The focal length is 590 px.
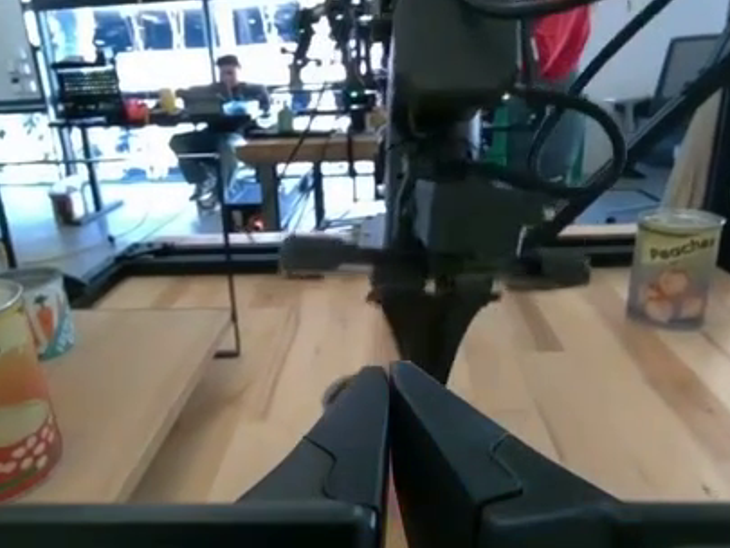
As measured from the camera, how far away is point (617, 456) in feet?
1.244

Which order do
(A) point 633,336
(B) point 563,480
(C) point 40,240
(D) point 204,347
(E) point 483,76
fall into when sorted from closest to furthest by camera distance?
(B) point 563,480 → (E) point 483,76 → (D) point 204,347 → (A) point 633,336 → (C) point 40,240

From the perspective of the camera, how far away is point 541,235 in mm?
711

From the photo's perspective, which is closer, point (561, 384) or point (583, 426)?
point (583, 426)

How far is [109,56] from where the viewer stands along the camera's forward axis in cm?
356.8

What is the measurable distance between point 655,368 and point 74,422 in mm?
435

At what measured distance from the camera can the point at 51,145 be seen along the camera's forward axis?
353.5 centimetres

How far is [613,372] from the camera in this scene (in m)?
0.480

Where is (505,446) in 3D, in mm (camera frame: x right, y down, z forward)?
(17, 21, 72)

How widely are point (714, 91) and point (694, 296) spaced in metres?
0.257

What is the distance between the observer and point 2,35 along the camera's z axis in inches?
132.15

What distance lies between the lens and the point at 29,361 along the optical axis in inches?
11.25

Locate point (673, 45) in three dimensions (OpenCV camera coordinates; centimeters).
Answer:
(178.6, -132.5, 350.9)

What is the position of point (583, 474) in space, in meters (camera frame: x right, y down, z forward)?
(0.133, 0.124, 0.363)

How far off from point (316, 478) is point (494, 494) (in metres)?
0.019

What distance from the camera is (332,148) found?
205.2cm

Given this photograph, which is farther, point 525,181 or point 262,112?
point 262,112

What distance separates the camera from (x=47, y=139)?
11.588 ft

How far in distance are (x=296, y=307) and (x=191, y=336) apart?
17.2 cm

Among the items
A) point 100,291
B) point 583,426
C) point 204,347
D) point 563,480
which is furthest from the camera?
point 100,291

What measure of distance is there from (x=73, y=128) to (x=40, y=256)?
879mm

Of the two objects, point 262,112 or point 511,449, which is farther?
point 262,112

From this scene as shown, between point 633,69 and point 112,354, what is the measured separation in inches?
161.81
